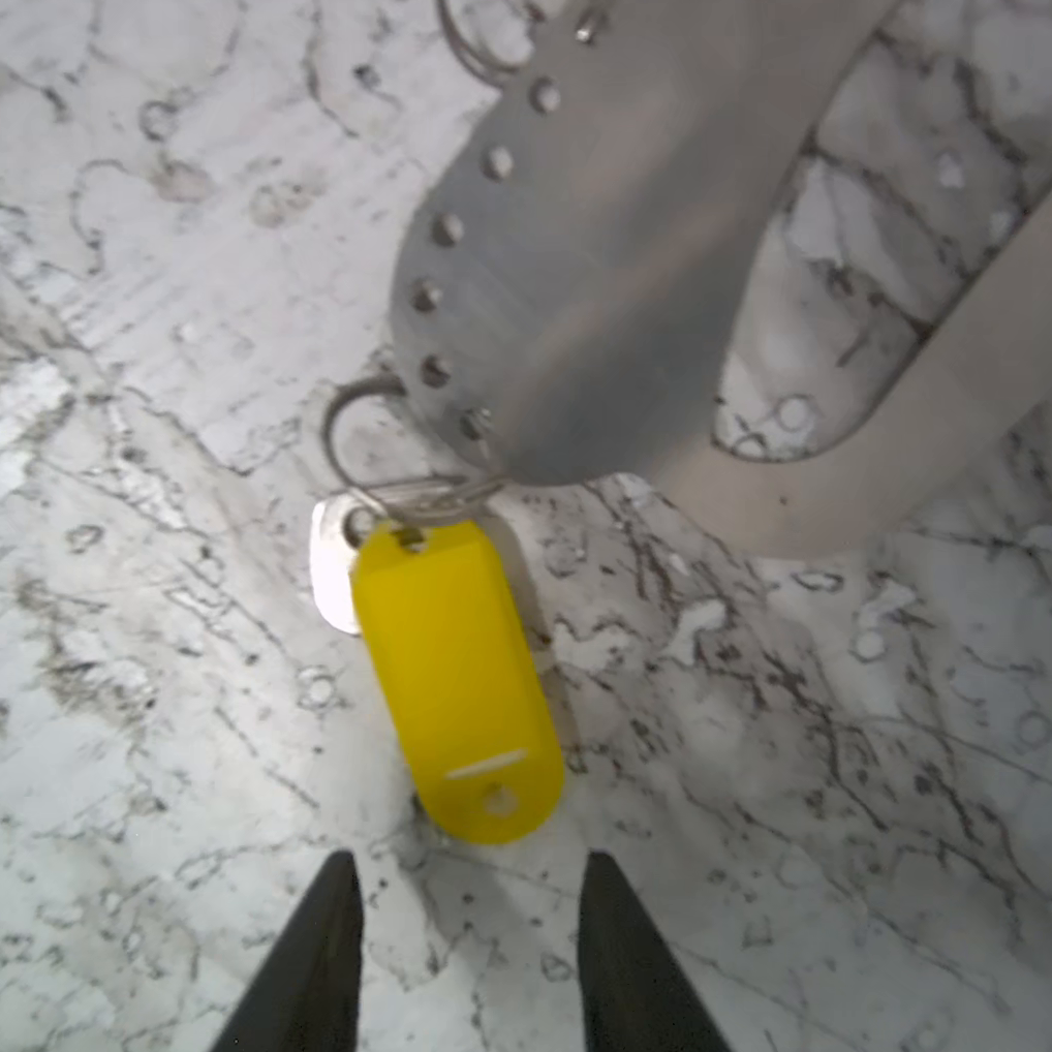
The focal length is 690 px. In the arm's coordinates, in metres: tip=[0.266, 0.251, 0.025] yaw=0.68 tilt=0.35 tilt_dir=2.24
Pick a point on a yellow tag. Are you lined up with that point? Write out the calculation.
Yellow tag: pixel (455, 677)
Going straight down, the gripper lands at: (465, 855)
Gap right in the picture ≈ -0.002 m
Gap up in the picture ≈ 0.026 m
Picture right, in the arm's axes = (cos(yaw), sin(yaw)) = (cos(0.68), sin(0.68)) = (0.778, 0.629)
Picture up, in the arm's axes = (-sin(yaw), cos(yaw)) = (-0.629, 0.778)
Move = gap right * picture right + gap up * picture up = -0.002 * (0.778, 0.629) + 0.026 * (-0.629, 0.778) = (-0.018, 0.019) m
New position = tip + move = (0.266, 0.251) + (-0.018, 0.019) = (0.248, 0.270) m
Distance to move = sqrt((-0.018)^2 + 0.019^2) = 0.026 m
Lined up (within 0.02 m)? 0.026 >= 0.02, so no
